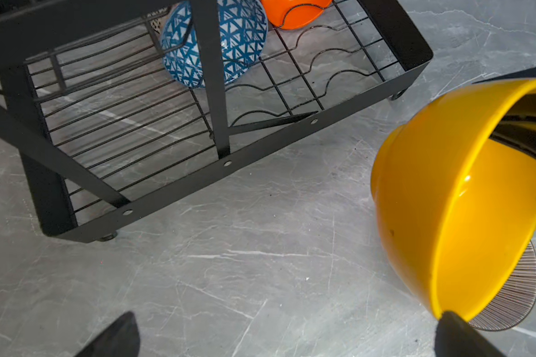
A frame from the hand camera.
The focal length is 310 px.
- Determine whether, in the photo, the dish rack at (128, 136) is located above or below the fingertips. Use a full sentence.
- In the photo, the dish rack at (128, 136) is above the fingertips.
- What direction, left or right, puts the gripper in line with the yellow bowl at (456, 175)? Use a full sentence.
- Horizontally, the yellow bowl at (456, 175) is offset from the gripper to the right.
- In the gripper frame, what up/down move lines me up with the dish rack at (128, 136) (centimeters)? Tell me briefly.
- You'd move 5.0 centimeters down.
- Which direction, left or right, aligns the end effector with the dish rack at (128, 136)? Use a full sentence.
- Aligning the TCP with the dish rack at (128, 136) requires a shift to the left.
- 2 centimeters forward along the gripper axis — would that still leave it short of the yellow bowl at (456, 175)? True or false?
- True
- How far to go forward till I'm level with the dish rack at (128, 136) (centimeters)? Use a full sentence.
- For the fingertips to be even with the dish rack at (128, 136), the arm must advance 25.6 centimeters.
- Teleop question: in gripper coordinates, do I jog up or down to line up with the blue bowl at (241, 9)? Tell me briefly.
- Move up.
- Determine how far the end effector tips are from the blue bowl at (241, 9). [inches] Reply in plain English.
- Straight-line range from the fingertips to the blue bowl at (241, 9): 12.8 inches.
